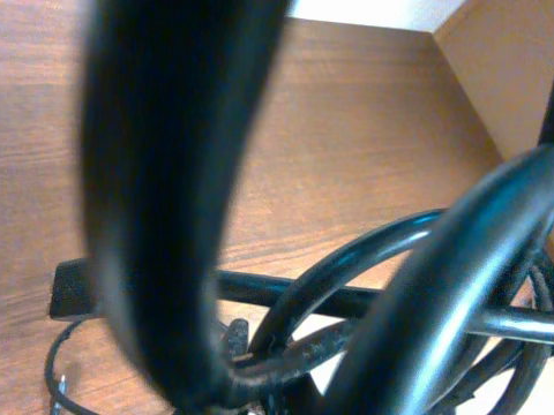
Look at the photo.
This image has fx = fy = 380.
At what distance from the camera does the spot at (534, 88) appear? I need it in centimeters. About 74.4 cm.
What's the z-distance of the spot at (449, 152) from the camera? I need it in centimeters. The camera is 72.2 cm from the spot at (449, 152).
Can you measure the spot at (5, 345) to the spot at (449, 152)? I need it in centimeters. I'd say 73.1 cm.
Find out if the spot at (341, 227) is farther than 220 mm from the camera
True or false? true
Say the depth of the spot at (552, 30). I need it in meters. I'd estimate 0.710 m.
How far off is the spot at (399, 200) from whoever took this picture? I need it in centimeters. Close to 60.8 cm.
